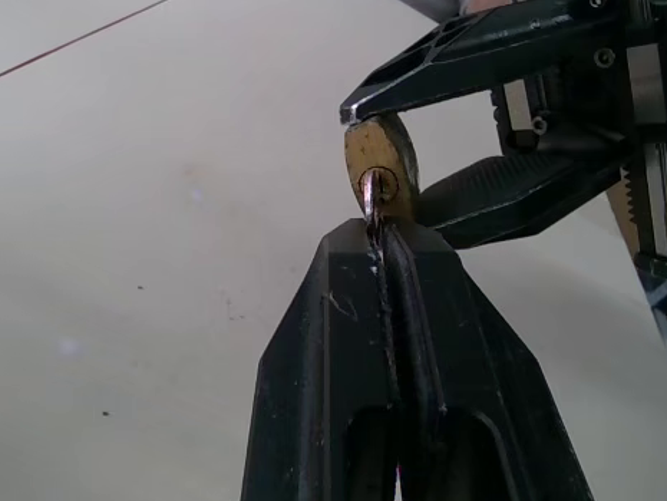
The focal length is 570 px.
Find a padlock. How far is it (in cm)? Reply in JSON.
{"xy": [380, 152], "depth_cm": 10.5}
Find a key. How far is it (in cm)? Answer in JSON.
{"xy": [372, 204], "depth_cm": 10.1}
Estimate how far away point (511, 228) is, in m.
0.133
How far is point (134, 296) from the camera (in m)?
0.194
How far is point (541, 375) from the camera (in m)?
0.065
